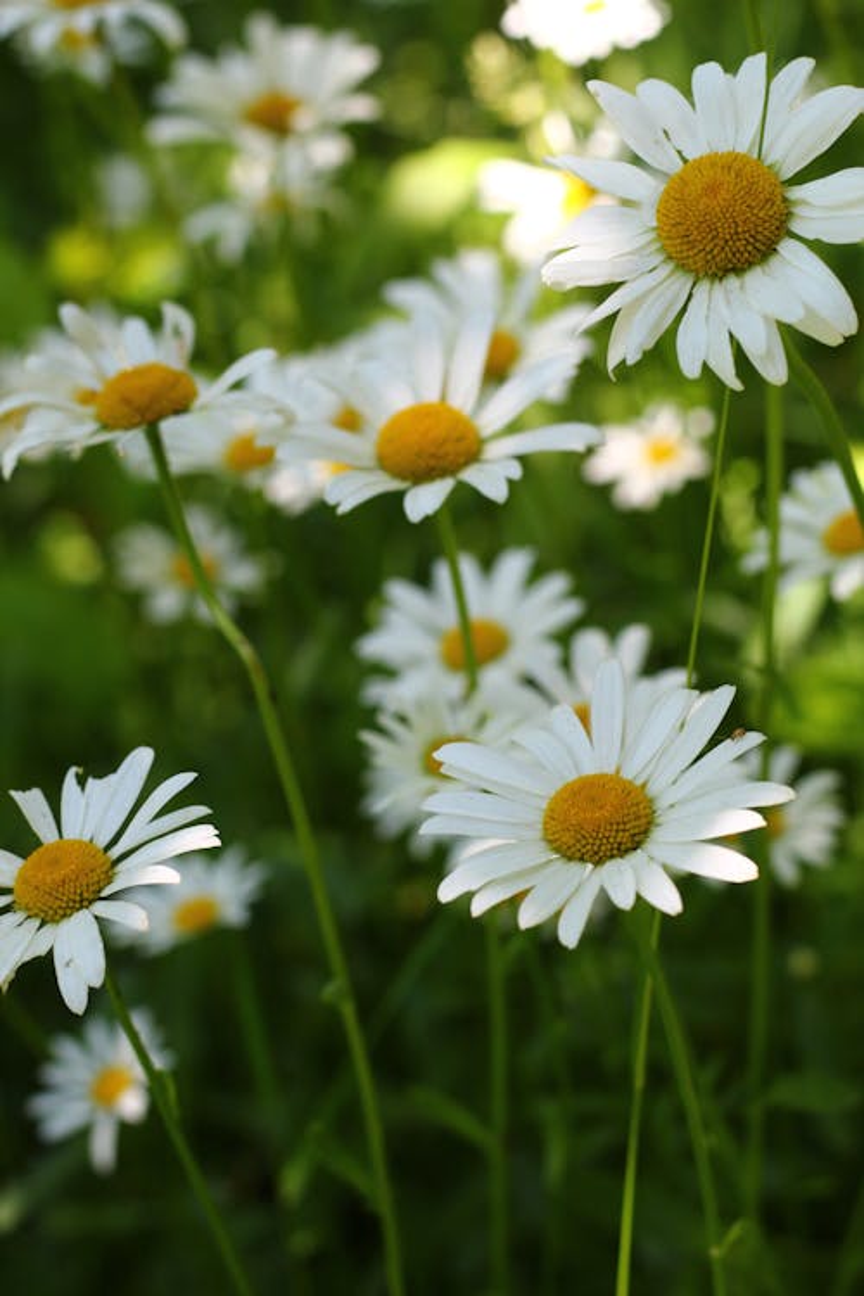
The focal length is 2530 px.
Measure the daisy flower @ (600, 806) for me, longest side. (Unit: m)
around 0.054 metres
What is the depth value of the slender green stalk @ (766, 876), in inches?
around 17.2 inches
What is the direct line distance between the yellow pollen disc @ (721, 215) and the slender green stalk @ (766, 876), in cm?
around 12.4 centimetres
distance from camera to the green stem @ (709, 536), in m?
around 0.363 metres
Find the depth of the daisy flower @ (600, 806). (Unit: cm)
around 36.4 centimetres
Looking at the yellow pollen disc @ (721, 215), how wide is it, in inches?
around 0.7 inches
